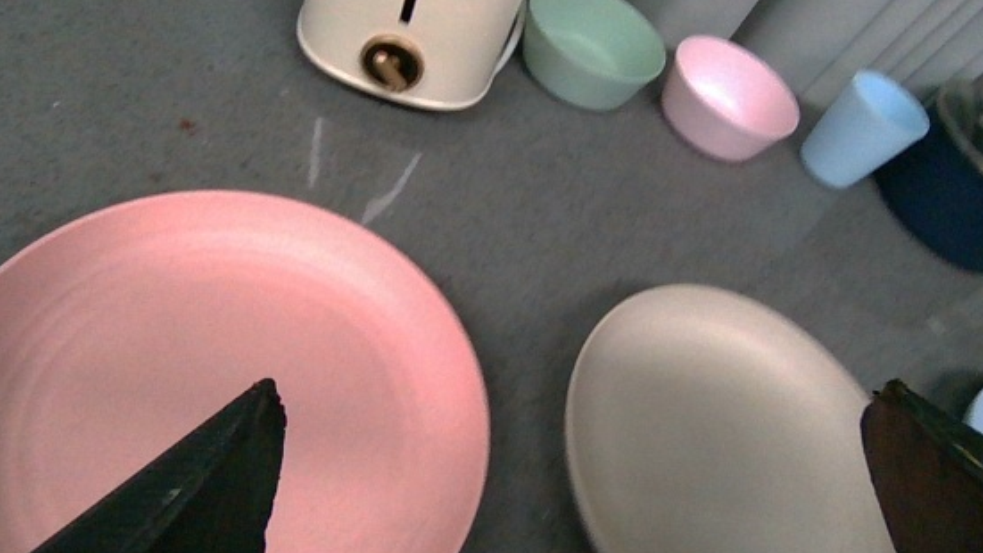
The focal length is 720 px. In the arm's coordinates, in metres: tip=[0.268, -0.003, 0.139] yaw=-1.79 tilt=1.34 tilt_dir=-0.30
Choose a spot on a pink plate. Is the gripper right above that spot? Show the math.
Pink plate: at (111, 336)
Going straight down, the gripper lands: below the image
Error right in the image ≈ -0.123 m
Error up in the image ≈ 0.151 m
Image right, in the arm's axes = (cos(yaw), sin(yaw)) = (cos(-1.79), sin(-1.79)) = (-0.217, -0.976)
Image up, in the arm's axes = (-sin(yaw), cos(yaw)) = (0.976, -0.217)
Move = error right × image right + error up × image up = -0.123 × (-0.217, -0.976) + 0.151 × (0.976, -0.217) = (0.174, 0.087) m
Goal = tip + move = (0.268, -0.003) + (0.174, 0.087) = (0.442, 0.084) m
Distance to move = √(0.174² + 0.087²) = 0.195 m
Lined up (within 0.02 m)? 0.195 ≥ 0.02, so no
